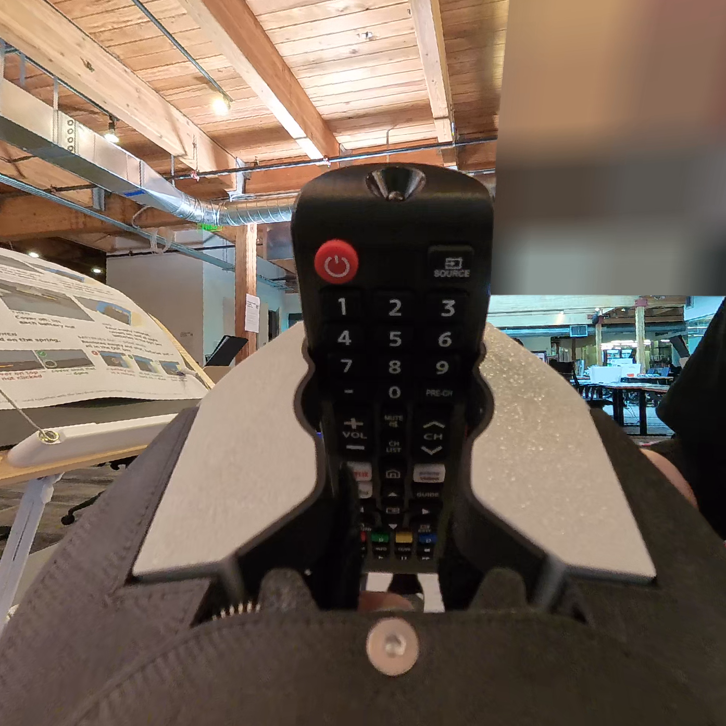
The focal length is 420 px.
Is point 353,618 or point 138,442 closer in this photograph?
point 353,618

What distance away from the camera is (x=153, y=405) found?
455mm

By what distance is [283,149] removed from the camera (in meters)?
4.61

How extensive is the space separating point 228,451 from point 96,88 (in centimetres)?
419.8

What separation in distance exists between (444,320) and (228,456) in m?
0.06

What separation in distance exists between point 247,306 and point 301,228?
507.6 centimetres

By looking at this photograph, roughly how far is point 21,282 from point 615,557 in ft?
1.87

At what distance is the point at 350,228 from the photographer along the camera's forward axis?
9.0 cm

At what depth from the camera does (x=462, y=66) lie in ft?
10.80

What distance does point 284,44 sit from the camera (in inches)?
124.85

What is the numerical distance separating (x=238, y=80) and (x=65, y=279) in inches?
151.94

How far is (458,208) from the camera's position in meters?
0.09

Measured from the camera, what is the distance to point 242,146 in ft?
15.12

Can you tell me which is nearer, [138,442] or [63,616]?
[63,616]

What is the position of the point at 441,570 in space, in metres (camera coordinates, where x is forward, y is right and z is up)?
(0.140, 0.027, -0.069)

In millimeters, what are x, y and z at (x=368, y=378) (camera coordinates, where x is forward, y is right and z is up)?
(110, 2, -4)

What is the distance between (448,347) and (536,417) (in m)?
0.03

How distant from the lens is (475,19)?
283.8cm

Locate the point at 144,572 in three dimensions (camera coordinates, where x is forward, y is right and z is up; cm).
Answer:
(6.4, -3.1, -3.0)

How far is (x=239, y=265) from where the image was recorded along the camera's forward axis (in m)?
4.98
